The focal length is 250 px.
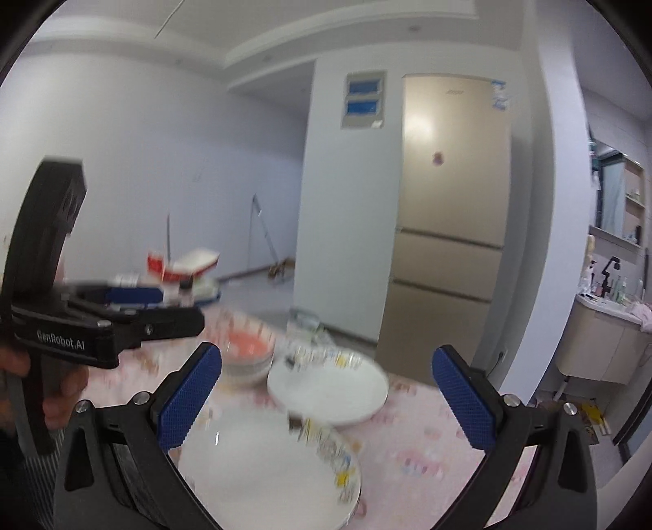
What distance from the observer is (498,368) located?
117.9 cm

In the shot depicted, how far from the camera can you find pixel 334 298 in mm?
2000

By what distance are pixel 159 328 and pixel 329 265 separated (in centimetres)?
187.0

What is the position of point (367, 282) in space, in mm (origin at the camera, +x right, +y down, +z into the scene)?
(313, 74, 1830)

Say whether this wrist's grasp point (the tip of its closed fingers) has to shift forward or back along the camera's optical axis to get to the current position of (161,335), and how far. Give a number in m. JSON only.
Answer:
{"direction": "back", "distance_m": 0.022}

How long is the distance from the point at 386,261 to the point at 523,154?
1246 millimetres

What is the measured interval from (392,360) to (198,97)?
117.95 inches

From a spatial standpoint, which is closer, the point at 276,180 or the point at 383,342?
the point at 383,342

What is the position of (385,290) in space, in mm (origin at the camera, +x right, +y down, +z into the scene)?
(435, 128, 1768)

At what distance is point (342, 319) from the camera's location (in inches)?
78.92

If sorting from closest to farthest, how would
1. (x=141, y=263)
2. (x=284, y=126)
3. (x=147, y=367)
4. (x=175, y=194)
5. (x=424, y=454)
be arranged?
(x=424, y=454) < (x=147, y=367) < (x=141, y=263) < (x=175, y=194) < (x=284, y=126)

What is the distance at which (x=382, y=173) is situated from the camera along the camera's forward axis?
5.262ft

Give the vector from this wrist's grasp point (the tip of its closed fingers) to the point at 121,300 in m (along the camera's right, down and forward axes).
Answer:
(-0.178, -0.012, 0.034)

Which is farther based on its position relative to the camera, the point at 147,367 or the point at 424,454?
the point at 147,367

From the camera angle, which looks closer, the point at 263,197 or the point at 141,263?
the point at 141,263

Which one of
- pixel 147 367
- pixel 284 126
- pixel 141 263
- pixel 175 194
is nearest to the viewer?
pixel 147 367

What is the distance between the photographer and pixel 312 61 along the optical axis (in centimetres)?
168.2

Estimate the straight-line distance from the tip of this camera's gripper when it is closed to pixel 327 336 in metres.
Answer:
1.70

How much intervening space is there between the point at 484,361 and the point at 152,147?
3.36 m

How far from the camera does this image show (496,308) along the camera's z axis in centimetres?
137.2

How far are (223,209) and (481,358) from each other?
2970 millimetres

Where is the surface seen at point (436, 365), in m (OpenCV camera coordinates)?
(0.051, 0.042, 0.101)

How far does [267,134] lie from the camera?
2.95 m

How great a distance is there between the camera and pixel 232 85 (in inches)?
84.14

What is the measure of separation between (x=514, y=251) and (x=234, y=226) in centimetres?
289.4

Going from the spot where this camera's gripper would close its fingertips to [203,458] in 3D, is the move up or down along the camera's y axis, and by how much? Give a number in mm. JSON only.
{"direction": "down", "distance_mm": 188}

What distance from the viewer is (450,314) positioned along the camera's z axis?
3.471 feet
